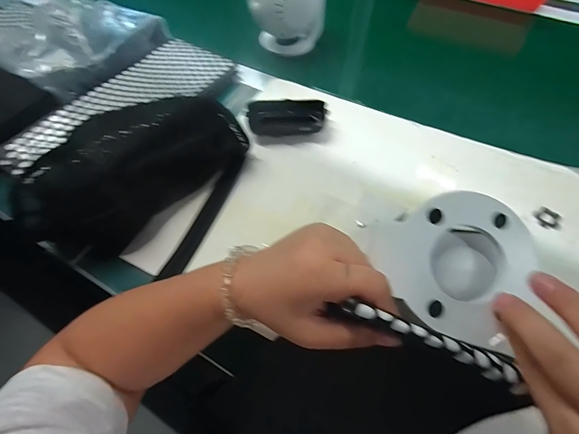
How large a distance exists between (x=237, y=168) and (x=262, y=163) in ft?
0.106

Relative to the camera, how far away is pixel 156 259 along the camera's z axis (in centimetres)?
32.9

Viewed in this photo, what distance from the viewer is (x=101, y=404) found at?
0.228 metres

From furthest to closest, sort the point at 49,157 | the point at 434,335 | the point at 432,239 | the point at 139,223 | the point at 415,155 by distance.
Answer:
the point at 415,155 → the point at 139,223 → the point at 49,157 → the point at 432,239 → the point at 434,335

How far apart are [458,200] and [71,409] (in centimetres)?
30.0

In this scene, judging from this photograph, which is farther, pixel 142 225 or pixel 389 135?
pixel 389 135

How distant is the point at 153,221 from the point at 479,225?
320 millimetres

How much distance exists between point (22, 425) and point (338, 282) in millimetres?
218

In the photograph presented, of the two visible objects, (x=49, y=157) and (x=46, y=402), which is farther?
(x=49, y=157)

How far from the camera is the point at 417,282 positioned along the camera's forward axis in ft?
0.620

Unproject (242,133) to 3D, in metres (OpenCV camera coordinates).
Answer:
(-0.059, -0.104, 0.379)

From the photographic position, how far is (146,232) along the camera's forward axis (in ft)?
1.138

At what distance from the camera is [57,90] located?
418mm

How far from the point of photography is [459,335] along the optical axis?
0.186m

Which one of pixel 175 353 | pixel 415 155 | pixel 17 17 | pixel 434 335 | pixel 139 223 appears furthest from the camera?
pixel 17 17

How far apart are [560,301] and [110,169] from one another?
0.382 meters

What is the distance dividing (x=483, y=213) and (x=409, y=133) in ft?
0.821

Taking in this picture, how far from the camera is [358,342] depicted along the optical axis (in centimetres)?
18.2

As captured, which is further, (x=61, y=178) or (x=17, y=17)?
(x=17, y=17)

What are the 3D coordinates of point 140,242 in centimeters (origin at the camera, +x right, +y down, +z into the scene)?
(-16.9, 2.8, 34.2)

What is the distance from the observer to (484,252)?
20.8 centimetres

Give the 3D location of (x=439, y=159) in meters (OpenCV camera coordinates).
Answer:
(0.195, -0.075, 0.394)

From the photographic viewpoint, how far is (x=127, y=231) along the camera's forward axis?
1.129 ft
